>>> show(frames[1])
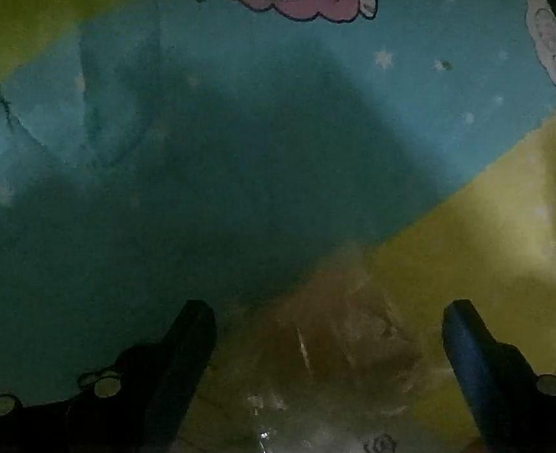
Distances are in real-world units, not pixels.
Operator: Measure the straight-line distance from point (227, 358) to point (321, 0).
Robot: 0.12 m
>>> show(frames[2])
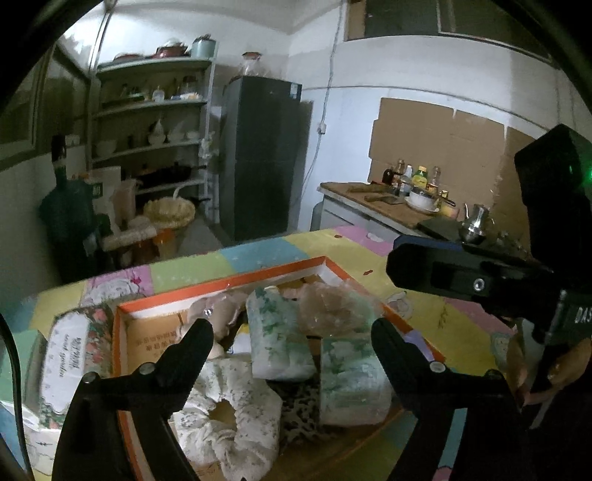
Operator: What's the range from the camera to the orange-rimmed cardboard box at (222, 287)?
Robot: 0.27 m
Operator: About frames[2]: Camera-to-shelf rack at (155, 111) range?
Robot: 1.35 m
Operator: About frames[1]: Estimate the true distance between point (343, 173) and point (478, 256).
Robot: 0.06 m
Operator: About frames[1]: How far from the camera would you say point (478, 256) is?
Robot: 0.13 m
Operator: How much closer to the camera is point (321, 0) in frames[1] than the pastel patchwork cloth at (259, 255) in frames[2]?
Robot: 0.27 m
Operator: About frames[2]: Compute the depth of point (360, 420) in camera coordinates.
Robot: 0.14 m
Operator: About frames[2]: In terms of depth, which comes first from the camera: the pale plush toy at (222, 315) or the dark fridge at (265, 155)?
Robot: the pale plush toy
